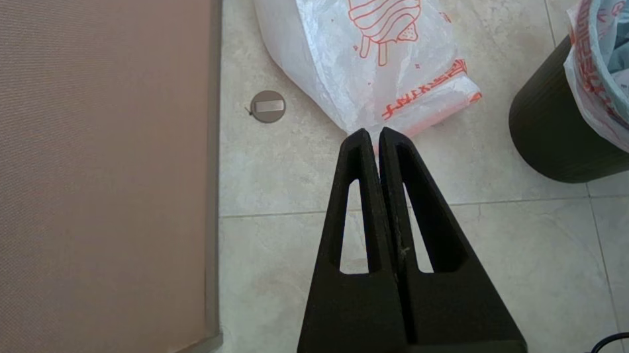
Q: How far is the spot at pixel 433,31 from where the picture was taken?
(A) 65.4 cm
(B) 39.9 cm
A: (A)
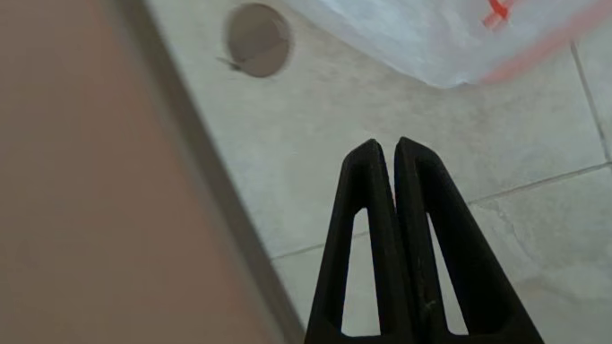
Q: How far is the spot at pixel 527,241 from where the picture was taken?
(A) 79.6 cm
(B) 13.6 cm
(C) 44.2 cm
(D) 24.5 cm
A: (C)
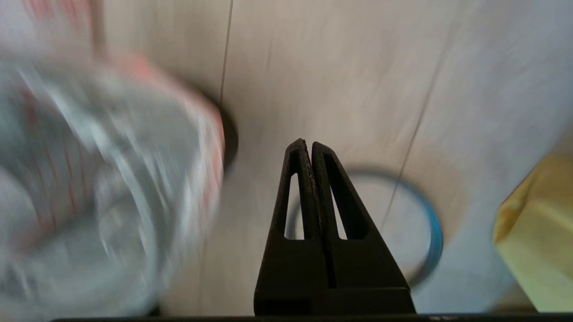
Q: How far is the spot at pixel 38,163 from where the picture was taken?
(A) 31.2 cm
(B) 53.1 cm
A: (A)
